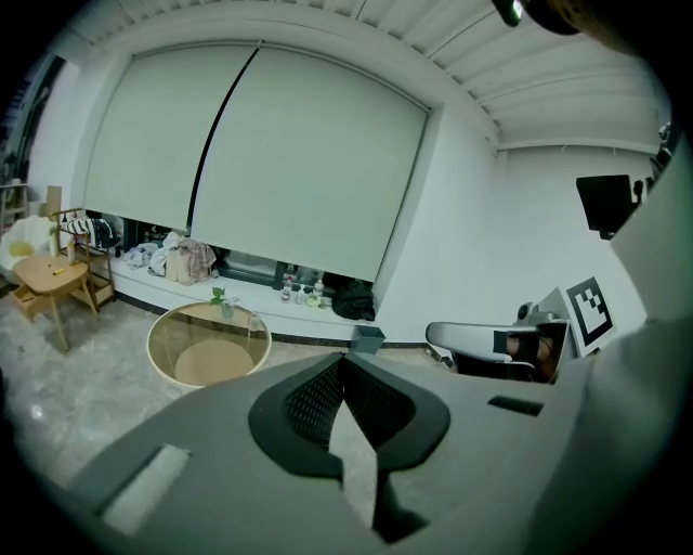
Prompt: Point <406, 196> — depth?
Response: I'd estimate 1.41 m.

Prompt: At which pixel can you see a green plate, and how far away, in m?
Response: I don't see any green plate in this image.

